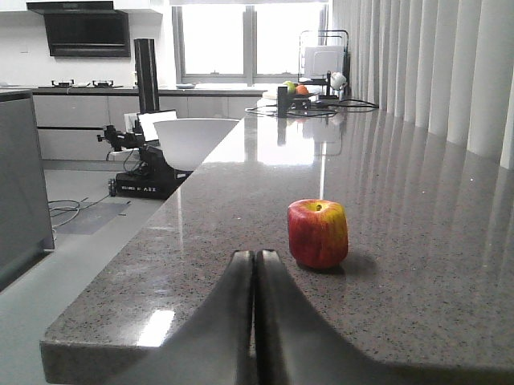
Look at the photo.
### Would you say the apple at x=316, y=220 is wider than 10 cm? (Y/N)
N

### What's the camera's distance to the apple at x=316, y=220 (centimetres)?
Approximately 39.2 cm

